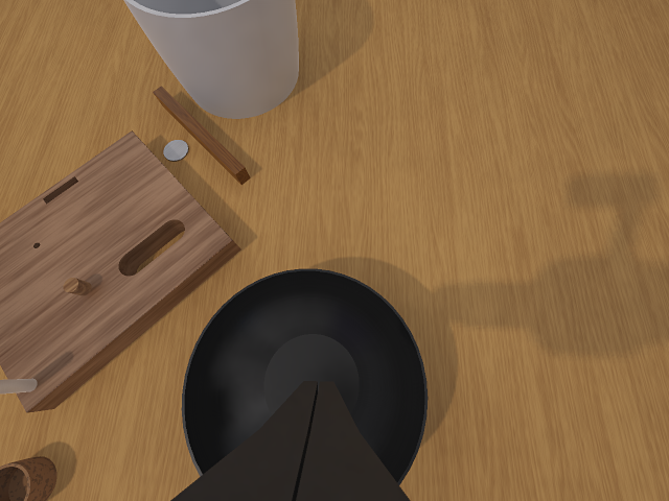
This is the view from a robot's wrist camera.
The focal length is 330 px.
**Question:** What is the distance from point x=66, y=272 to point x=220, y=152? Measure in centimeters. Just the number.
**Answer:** 16

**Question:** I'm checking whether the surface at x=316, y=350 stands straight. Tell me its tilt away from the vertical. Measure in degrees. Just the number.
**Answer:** 90

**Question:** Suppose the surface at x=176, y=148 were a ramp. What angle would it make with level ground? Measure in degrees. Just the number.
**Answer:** 0

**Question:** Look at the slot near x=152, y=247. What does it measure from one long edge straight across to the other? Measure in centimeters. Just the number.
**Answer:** 2

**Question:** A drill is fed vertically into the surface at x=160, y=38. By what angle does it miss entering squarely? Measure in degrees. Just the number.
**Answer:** 88

